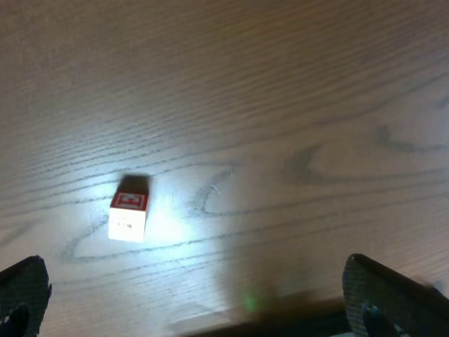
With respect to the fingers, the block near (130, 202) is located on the left.
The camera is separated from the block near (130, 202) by 10.1 inches.
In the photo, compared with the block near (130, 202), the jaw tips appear lower.
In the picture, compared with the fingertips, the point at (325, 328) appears lower.
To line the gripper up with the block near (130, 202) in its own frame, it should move 2.0 inches left and 2.5 inches down.
